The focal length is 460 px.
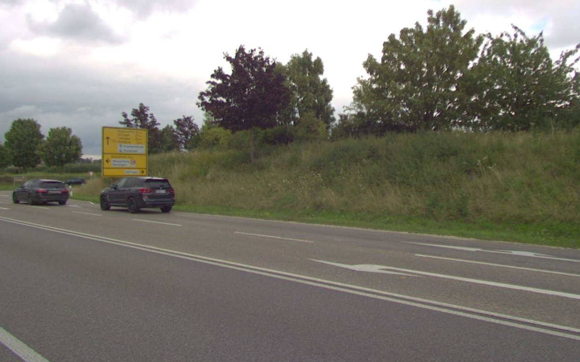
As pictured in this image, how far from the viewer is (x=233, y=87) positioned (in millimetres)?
29679

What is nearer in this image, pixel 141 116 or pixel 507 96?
pixel 507 96

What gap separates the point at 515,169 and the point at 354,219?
6.65 meters

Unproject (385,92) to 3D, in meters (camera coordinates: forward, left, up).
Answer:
(29.44, -6.22, 5.60)

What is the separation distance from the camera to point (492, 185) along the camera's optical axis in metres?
17.2

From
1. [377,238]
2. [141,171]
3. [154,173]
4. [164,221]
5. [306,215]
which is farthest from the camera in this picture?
[154,173]

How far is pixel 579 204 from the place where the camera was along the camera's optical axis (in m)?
14.3

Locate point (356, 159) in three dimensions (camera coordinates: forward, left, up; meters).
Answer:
(23.79, -3.50, 1.08)

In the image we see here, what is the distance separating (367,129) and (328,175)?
894 centimetres

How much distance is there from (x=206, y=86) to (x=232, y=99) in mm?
2253

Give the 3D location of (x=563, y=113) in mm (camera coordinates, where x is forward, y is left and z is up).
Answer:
(22216, -13557, 3261)

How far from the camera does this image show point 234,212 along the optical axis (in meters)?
24.2

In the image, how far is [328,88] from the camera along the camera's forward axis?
41.1 meters

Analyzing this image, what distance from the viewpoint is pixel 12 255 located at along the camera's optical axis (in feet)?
30.7

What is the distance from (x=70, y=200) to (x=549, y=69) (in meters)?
26.8

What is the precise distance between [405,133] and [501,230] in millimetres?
14324

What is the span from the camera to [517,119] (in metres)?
23.2

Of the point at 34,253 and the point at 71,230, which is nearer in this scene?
the point at 34,253

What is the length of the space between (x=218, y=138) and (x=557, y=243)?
4468 cm

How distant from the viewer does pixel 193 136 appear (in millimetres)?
57580

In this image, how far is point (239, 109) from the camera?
30.0m

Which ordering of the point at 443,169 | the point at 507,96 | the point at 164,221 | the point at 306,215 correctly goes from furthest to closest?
the point at 507,96, the point at 306,215, the point at 443,169, the point at 164,221

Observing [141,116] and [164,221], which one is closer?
[164,221]
